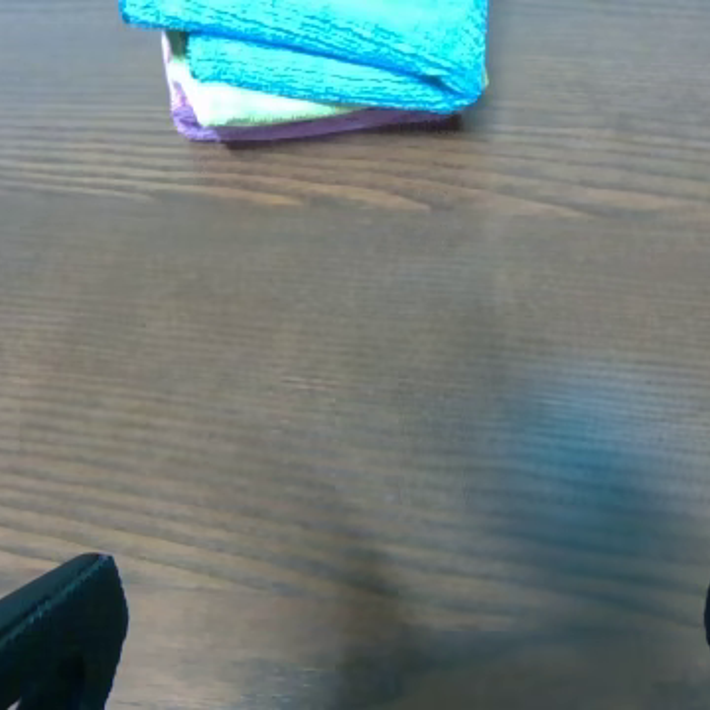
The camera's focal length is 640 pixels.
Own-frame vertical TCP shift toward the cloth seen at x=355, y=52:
Up
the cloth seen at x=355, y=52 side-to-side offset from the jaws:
Left by 2 cm
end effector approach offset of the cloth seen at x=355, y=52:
24 cm
